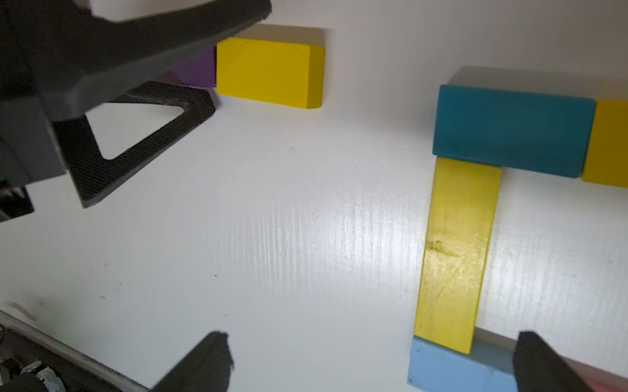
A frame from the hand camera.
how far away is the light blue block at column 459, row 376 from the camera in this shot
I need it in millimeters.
Roughly 163 millimeters.
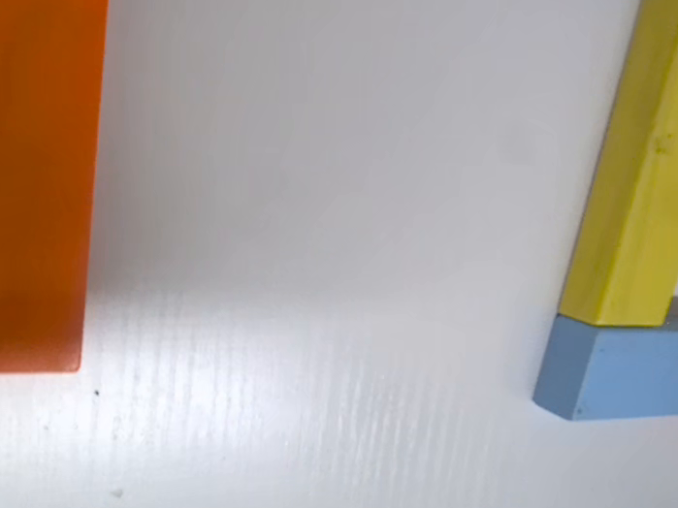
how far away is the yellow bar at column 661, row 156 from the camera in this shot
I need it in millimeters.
Roughly 214 millimeters.
